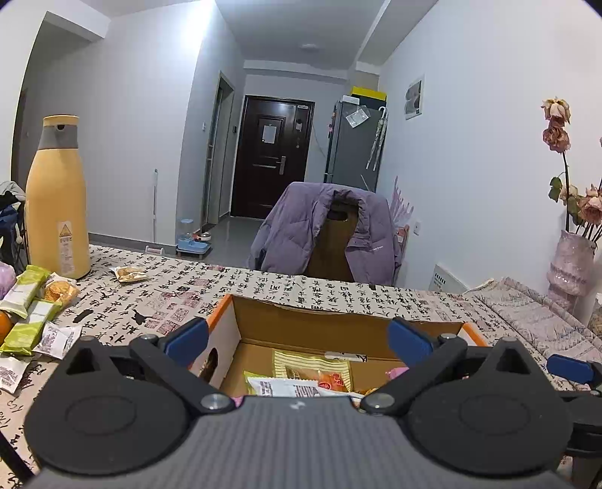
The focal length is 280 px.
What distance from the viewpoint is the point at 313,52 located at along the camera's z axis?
3298mm

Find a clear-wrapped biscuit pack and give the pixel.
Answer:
(130, 274)

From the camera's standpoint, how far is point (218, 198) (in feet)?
12.71

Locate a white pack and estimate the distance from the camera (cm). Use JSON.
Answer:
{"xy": [282, 388], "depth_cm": 20.3}

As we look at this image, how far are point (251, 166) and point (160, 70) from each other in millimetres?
2496

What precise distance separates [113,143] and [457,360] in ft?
10.33

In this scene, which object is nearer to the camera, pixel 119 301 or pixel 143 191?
pixel 119 301

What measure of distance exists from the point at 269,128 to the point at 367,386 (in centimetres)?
462.5

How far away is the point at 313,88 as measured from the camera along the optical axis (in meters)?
4.10

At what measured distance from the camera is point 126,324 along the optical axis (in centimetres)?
33.7

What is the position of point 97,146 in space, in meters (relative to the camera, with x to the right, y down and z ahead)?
(-2.131, -1.099, 2.257)

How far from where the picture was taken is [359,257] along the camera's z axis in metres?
1.13

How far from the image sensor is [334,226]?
3.802ft

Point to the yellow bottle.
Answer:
[57, 196]

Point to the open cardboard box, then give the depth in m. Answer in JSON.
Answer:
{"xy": [226, 331], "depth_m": 0.310}

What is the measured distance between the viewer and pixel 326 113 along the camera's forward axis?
167.61 inches

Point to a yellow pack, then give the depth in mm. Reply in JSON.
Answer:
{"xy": [312, 367], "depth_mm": 303}

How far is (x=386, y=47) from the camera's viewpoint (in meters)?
2.47

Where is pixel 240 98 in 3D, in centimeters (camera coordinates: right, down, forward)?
(-95.0, -246.8, 402.5)

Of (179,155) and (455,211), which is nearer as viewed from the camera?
(455,211)

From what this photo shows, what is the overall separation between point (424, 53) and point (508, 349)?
249.2 centimetres

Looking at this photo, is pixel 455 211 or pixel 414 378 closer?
pixel 414 378
